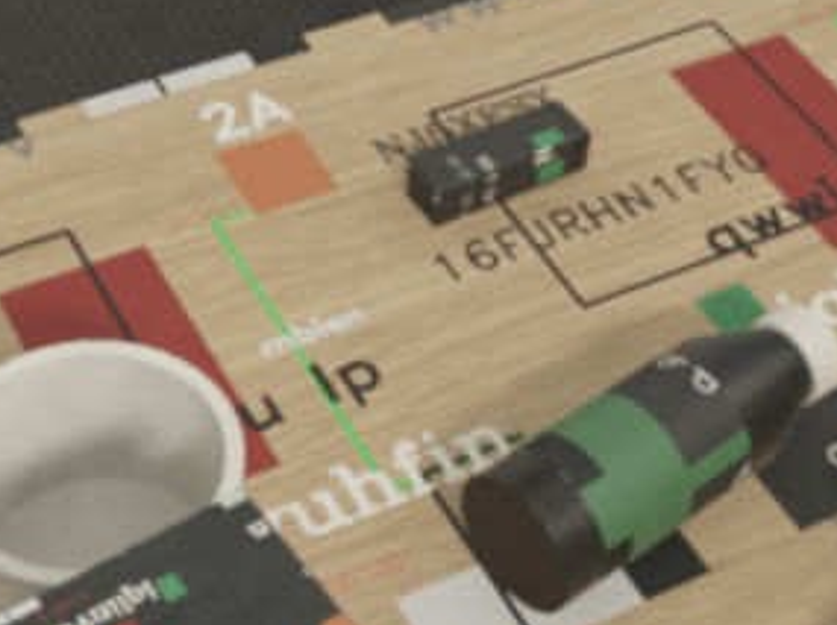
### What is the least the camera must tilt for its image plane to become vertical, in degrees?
47

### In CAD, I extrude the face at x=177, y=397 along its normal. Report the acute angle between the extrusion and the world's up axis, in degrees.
88

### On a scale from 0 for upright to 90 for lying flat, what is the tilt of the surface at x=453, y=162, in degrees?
90

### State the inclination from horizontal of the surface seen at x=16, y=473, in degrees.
85

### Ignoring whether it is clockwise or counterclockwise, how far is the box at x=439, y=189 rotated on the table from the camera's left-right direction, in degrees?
31

